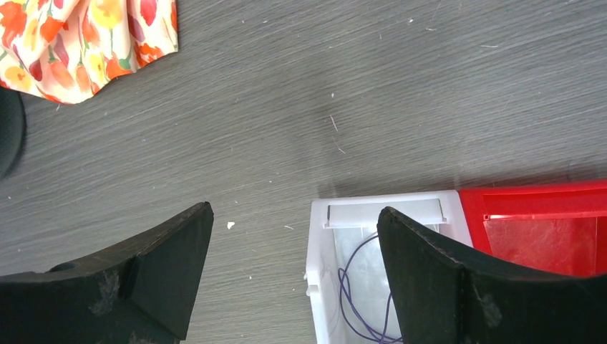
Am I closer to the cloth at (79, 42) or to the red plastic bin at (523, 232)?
red plastic bin

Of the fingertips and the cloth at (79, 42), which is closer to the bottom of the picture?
the fingertips

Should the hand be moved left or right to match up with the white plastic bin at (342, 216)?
right

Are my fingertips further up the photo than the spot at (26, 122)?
no

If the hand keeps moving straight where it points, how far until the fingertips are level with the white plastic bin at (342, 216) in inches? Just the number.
2.3

